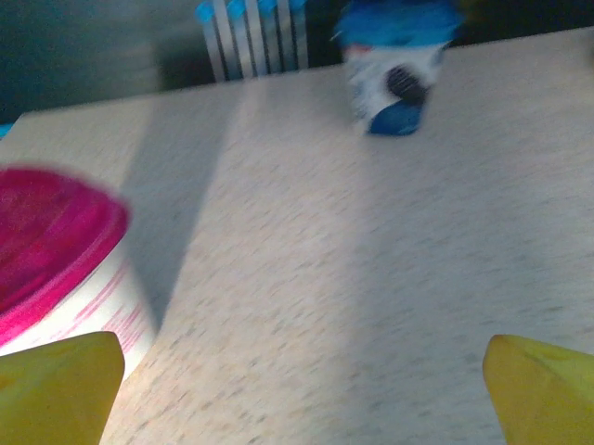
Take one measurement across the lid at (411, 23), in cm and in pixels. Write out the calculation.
Physical size ≈ 9.6 cm
Edge pixels: (339, 23), (460, 23)
Size in the image = 460 − 339 = 121 px
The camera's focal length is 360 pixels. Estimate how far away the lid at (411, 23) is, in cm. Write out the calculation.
Depth = focal length × physical size / size in the image = 360 × 9.6 / 121 = 28.6 cm
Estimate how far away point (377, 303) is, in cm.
22.5
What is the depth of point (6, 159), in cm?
38.9
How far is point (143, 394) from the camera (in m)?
0.198
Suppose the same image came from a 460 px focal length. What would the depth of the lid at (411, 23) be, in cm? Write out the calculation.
Depth = focal length × physical size / size in the image = 460 × 9.6 / 121 = 36.5 cm
